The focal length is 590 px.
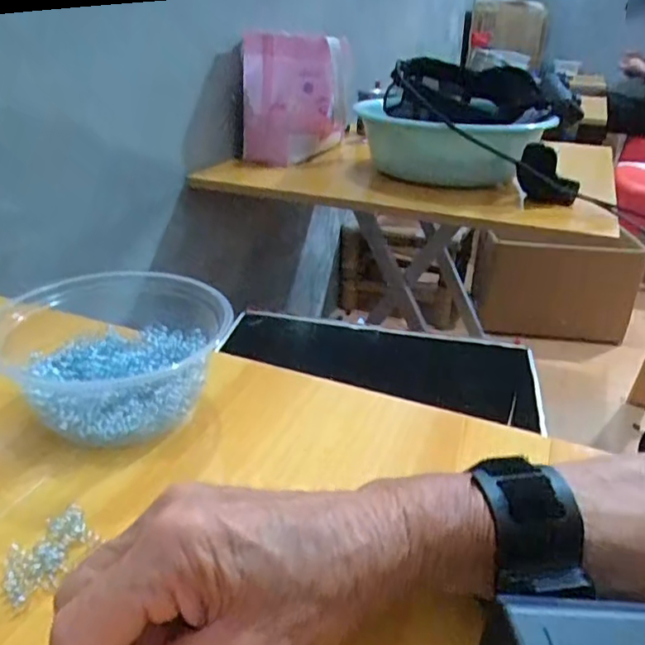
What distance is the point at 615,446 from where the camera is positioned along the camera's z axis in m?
1.231

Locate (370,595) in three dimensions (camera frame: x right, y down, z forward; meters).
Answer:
(0.017, 0.093, 0.200)

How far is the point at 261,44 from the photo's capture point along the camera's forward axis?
911 mm

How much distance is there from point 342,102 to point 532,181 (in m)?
0.369

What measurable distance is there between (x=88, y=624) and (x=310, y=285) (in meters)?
1.298

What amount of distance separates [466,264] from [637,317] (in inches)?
19.66

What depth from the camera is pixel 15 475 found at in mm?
309

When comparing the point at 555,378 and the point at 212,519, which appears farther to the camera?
the point at 555,378

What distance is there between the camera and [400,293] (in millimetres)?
1587

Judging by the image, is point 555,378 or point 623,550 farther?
point 555,378

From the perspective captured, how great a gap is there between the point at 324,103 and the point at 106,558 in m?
0.895

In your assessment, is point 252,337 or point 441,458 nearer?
point 441,458

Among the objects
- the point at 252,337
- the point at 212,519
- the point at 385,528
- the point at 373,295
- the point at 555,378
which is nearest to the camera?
the point at 212,519

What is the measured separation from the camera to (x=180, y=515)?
19.1 cm

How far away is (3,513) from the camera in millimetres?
287

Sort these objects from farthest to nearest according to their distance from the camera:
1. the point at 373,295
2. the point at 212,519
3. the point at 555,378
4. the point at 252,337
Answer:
1. the point at 373,295
2. the point at 555,378
3. the point at 252,337
4. the point at 212,519

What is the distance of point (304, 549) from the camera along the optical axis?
19.7cm

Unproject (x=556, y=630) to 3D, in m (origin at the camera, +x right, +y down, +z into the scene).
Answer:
(0.078, 0.103, 0.197)

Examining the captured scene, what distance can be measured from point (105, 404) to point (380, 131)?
2.187 ft

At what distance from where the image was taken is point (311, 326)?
789 mm

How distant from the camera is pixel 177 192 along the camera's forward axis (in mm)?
834

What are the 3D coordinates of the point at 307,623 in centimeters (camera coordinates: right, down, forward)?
(-0.5, 9.8, 19.0)

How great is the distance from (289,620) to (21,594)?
0.131 m
